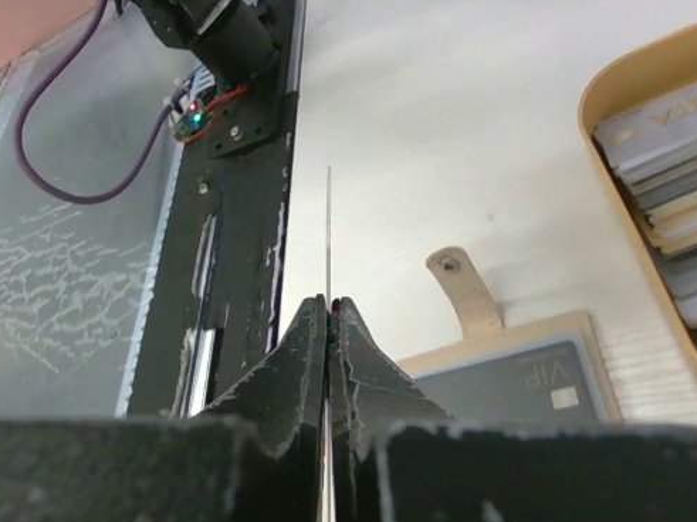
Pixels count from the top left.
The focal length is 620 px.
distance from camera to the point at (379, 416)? 7.9 centimetres
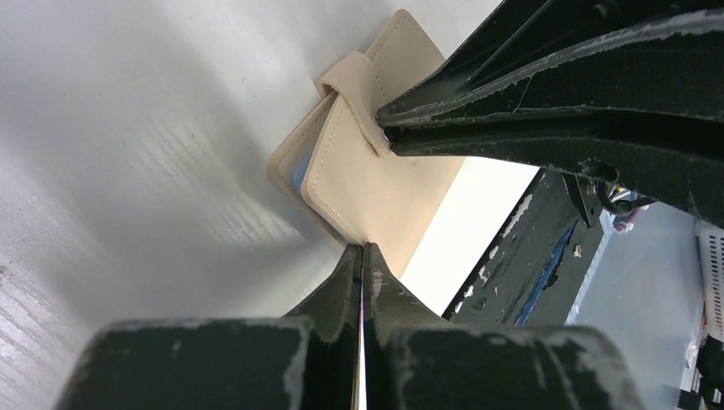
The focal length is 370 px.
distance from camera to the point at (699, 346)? 65.3 centimetres
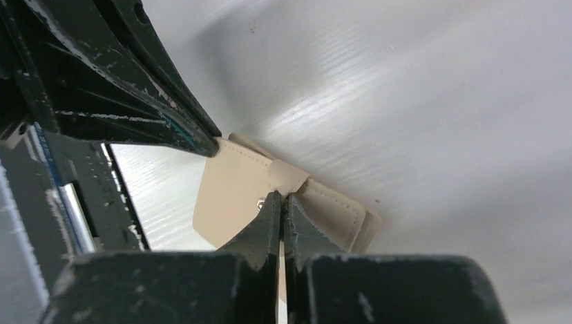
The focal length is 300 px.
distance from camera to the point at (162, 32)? 21.5 centimetres
